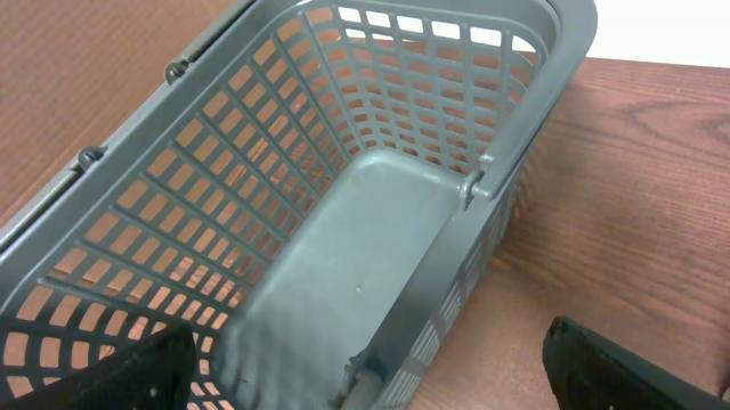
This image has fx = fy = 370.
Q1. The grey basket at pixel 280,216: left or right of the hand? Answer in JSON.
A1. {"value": "left"}

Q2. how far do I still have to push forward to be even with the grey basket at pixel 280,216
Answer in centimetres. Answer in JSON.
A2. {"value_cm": 33.0}

